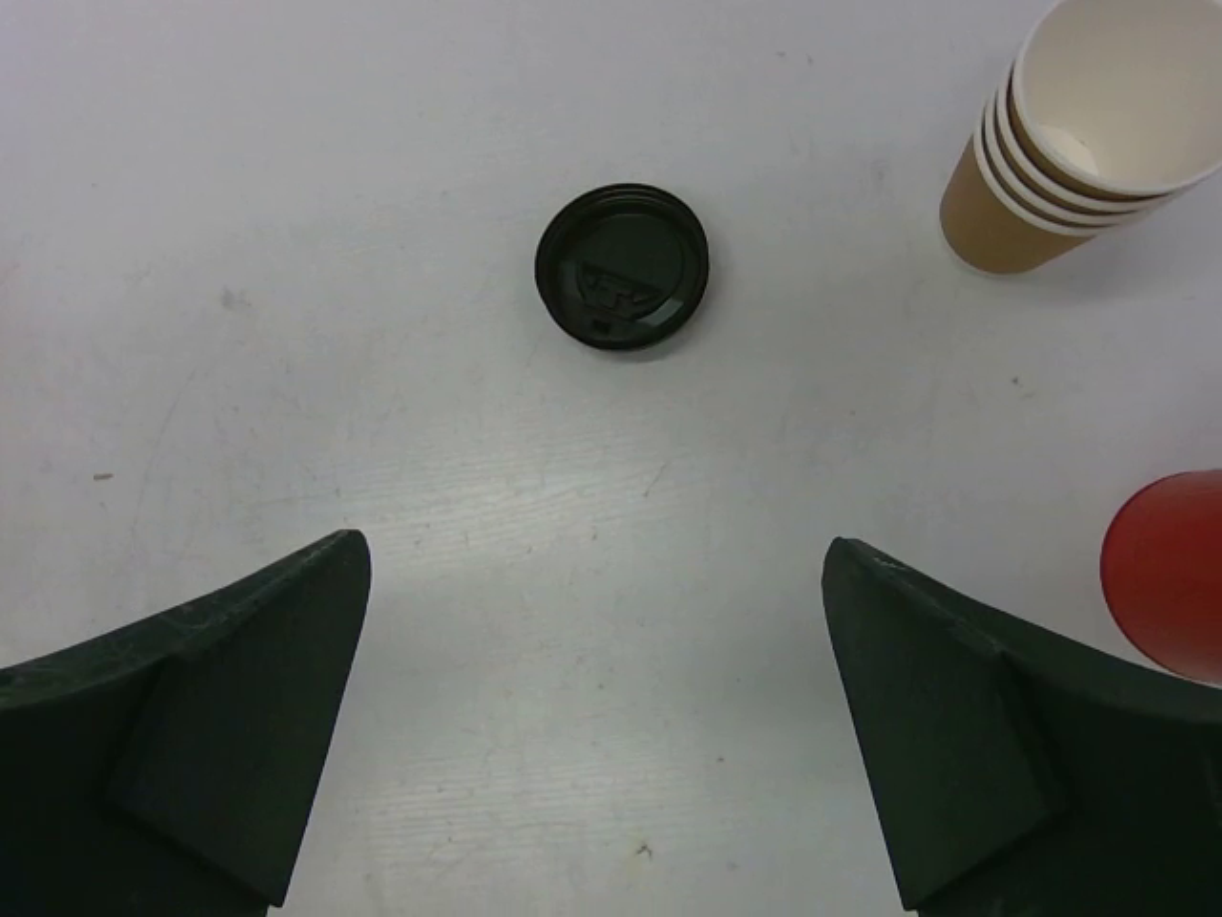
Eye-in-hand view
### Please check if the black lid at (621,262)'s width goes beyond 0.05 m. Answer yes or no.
Yes

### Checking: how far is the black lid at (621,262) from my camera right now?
~0.410 m

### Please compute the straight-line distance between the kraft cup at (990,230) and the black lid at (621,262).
~0.182 m

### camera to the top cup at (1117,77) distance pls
~0.296 m

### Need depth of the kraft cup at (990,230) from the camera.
~0.349 m

